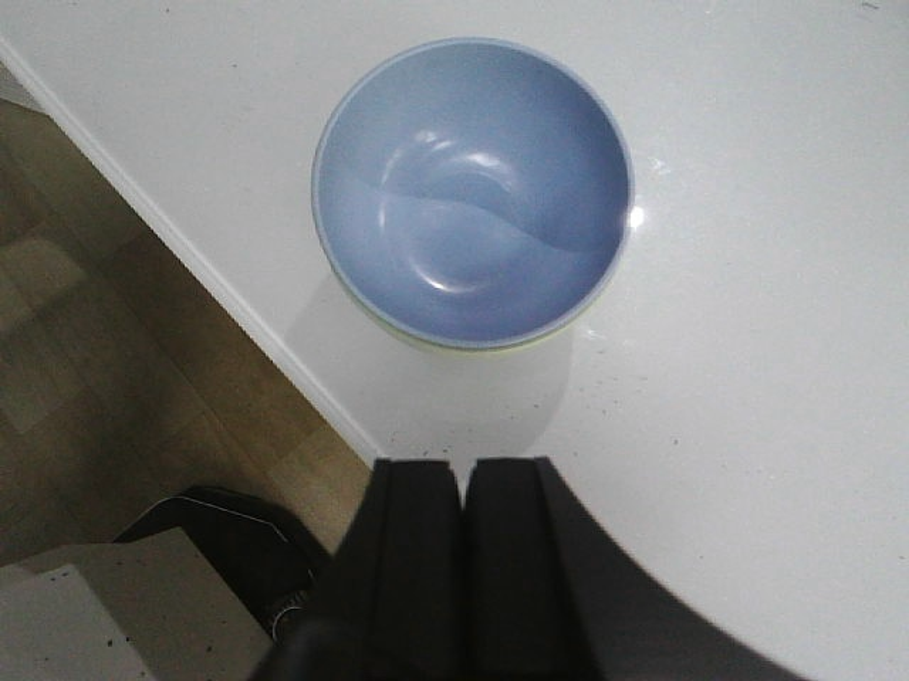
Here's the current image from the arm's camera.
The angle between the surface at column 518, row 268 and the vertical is 70 deg.
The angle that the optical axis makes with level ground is 70 deg.
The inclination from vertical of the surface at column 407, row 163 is 33 deg.
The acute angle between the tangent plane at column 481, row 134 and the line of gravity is 20 deg.
